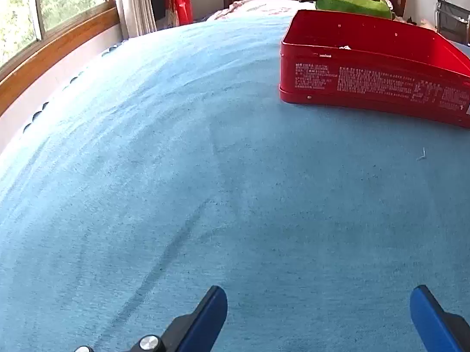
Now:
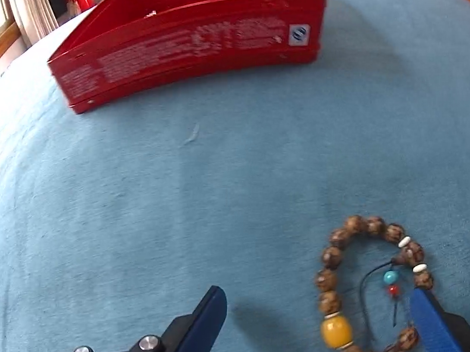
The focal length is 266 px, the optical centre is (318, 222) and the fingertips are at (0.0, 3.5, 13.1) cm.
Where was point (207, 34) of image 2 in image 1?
[424, 87]
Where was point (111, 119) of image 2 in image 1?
[338, 119]
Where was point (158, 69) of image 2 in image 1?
[379, 98]
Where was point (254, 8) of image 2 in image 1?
[457, 82]
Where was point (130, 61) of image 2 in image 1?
[363, 82]
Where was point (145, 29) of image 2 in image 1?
[384, 63]
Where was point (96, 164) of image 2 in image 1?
[340, 149]
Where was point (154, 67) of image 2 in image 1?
[378, 95]
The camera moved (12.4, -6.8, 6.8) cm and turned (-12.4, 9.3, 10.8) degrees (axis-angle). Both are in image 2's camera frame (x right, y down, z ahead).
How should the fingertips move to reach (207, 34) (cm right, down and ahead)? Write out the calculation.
Match in image 1: (424, 87)
Lens distortion: too large to triangulate
Depth by eye ≈ 14.7 cm
Right of the camera ≈ -8.3 cm
Down from the camera ≈ -13.9 cm
Offset = (right, down, depth) - fingertips = (-8.3, -13.9, 14.7) - (0.0, 3.5, 13.1) = (-8.3, -17.4, 1.6) cm
Is that point where the fingertips would close? no
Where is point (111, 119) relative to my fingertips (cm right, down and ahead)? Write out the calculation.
Match in image 1: (338, 119)
Lens distortion: too large to triangulate
Depth by eye ≈ 15.3 cm
Right of the camera ≈ -16.8 cm
Down from the camera ≈ -8.3 cm
Offset = (right, down, depth) - fingertips = (-16.8, -8.3, 15.3) - (0.0, 3.5, 13.1) = (-16.8, -11.8, 2.2) cm
Is that point where the fingertips would close? no
